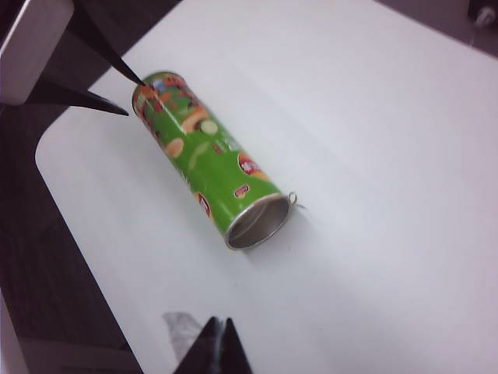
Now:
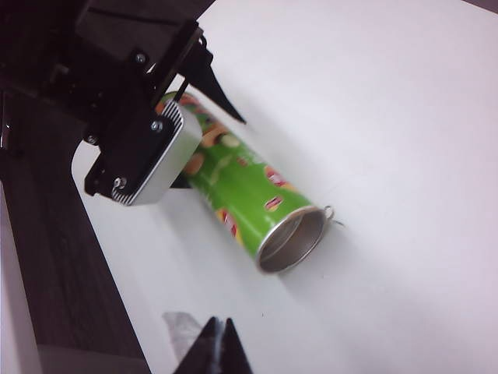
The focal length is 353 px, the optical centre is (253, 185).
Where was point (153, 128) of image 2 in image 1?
moved
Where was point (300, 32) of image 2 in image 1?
[265, 36]
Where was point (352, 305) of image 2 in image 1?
[312, 276]
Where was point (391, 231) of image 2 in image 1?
[344, 212]
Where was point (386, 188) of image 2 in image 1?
[341, 176]
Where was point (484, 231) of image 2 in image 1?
[419, 211]
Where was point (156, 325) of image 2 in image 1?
[132, 305]
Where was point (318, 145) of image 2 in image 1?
[282, 138]
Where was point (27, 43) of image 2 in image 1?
moved
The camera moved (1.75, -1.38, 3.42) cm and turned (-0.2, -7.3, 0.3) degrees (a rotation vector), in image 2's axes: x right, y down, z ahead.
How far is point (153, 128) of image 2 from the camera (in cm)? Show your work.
In image 1: it moved, so can't triangulate
Depth by eye ~ 23.2 cm
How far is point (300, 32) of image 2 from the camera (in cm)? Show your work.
In image 1: (265, 36)
Lens distortion: small
With the camera's turn undone = (265, 36) rotated by (0.2, 7.3, -0.3) degrees = (310, 32)
Shift in x = 310 - 300 = 10 px
Pixels from centre = 310 - 253 = 57 px
Depth = (focal length * move right - pixels from centre * move ahead) / shift = (353 * 1.75 - 57 * 3.42) / 10 = (617.75 - 194.94) / 10 = 422.81 / 10 = 42.3 cm
